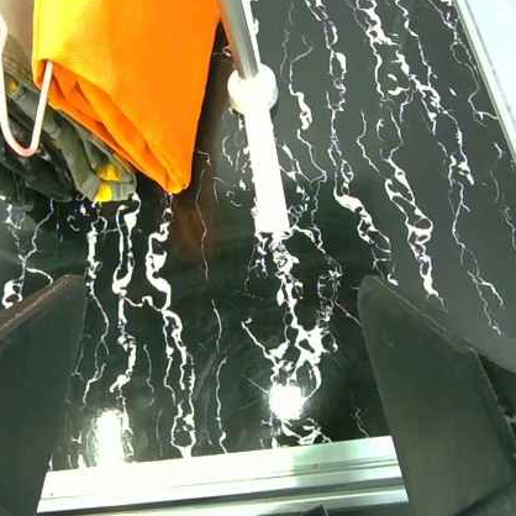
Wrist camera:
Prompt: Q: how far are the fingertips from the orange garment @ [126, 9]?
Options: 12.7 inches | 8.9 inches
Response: 12.7 inches

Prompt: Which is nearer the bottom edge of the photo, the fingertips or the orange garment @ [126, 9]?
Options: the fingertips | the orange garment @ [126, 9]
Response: the fingertips

